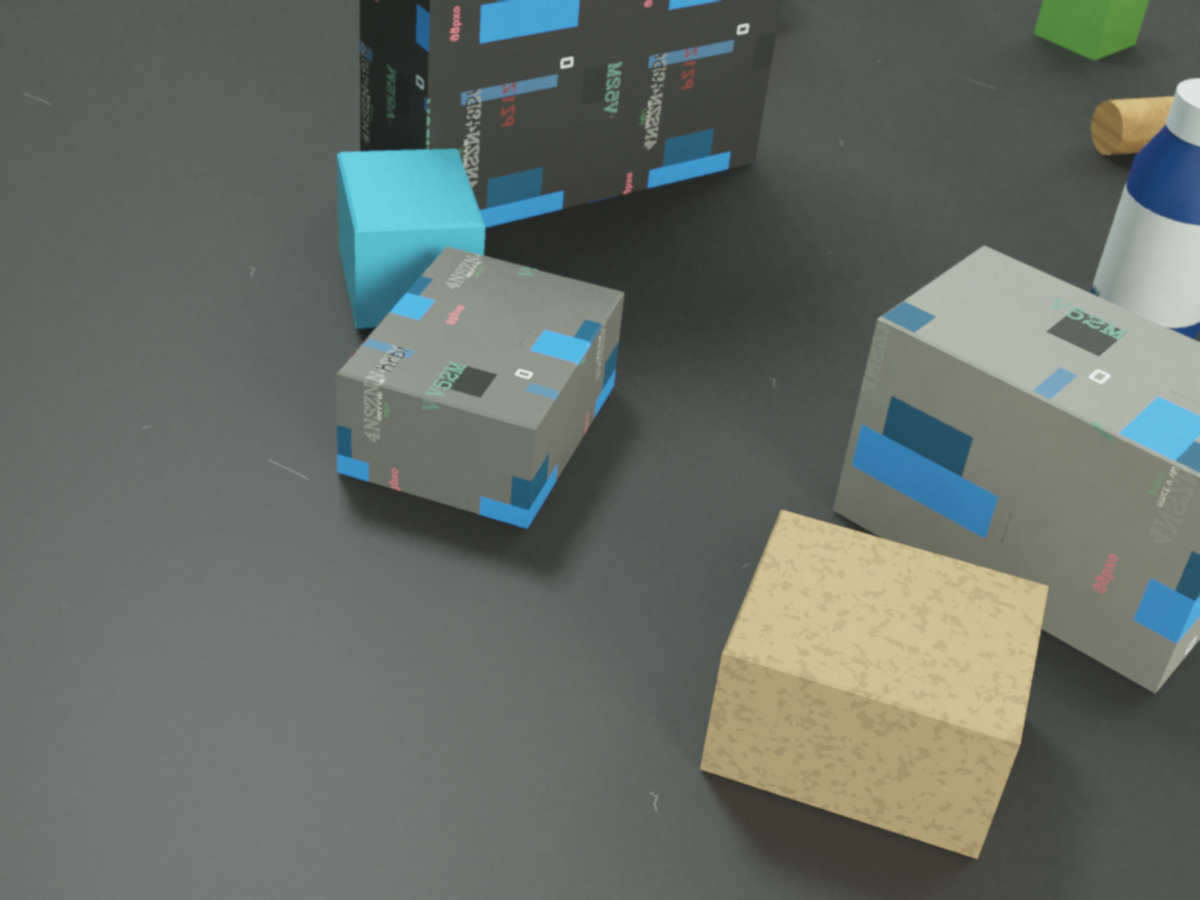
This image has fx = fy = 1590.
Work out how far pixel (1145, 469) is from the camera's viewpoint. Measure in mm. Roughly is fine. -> 435
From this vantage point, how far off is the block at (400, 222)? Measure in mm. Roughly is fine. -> 557
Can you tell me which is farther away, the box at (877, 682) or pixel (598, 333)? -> pixel (598, 333)
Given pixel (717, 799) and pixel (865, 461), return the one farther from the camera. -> pixel (865, 461)
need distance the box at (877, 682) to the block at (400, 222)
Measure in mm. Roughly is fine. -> 254
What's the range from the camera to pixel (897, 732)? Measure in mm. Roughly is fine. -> 396
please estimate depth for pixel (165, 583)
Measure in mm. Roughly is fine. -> 466
